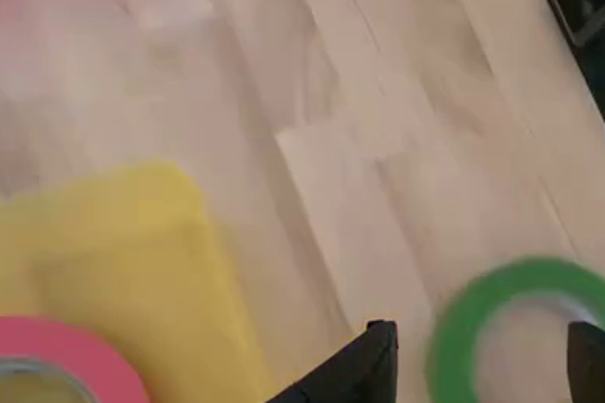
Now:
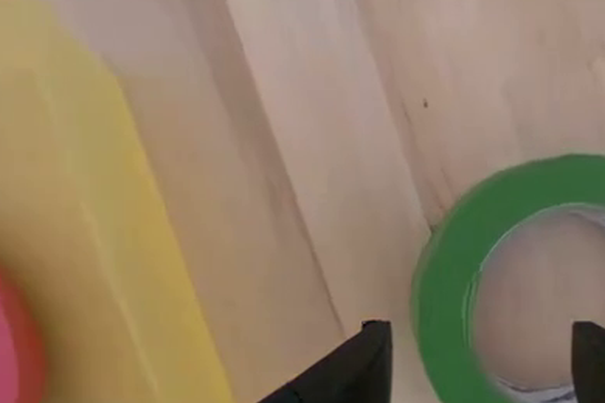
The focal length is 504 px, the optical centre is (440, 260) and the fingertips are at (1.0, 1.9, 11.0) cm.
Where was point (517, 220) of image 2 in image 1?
[498, 305]
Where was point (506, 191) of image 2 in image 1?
[487, 286]
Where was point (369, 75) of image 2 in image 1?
[388, 213]
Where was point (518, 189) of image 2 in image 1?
[496, 284]
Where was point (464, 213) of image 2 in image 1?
[458, 303]
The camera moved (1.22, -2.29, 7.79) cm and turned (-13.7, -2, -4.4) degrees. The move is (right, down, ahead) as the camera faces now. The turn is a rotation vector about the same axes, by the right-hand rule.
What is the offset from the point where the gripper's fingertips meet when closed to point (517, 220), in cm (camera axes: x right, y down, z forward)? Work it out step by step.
In image 1: (498, 305)
Lens distortion: small
Without the rotation = (498, 305) rotated by (13.7, 2, 4.4) degrees = (517, 189)
Parallax in y = 189 − 220 = -31 px
Pixels from centre = 189 − 260 = -71 px
Depth = (focal length × move down − pixels from centre × move ahead) / parallax = (504 × (-2.29) − (-71) × 7.79) / (-31) = (-1154.16 − (-553.09)) / (-31) = -601.07 / (-31) = 19.4 cm
Right of the camera = (x − centre x) × depth / focal length = (517 − 440) × 19.4 / 504 = 3.0 cm
Down from the camera = (y − centre y) × depth / focal length = (220 − 260) × 19.4 / 504 = -1.5 cm
From the fingertips = (right, down, depth) − fingertips = (3.0, -1.5, 19.4) − (1.0, 1.9, 11.0) = (2.0, -3.4, 8.4) cm
Between the fingers? no
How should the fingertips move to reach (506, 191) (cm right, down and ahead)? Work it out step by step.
In image 1: (487, 286)
Lens distortion: small
Without the rotation = (487, 286) rotated by (13.7, 2, 4.4) degrees = (508, 169)
Parallax in y = 169 − 191 = -22 px
Pixels from centre = 169 − 260 = -91 px
Depth = (focal length × move down − pixels from centre × move ahead) / parallax = (504 × (-2.29) − (-91) × 7.79) / (-22) = (-1154.16 − (-708.89)) / (-22) = -445.27 / (-22) = 20.2 cm
Right of the camera = (x − centre x) × depth / focal length = (506 − 440) × 20.2 / 504 = 2.6 cm
Down from the camera = (y − centre y) × depth / focal length = (191 − 260) × 20.2 / 504 = -2.8 cm
From the fingertips = (right, down, depth) − fingertips = (2.6, -2.8, 20.2) − (1.0, 1.9, 11.0) = (1.6, -4.7, 9.2) cm
Between the fingers? no
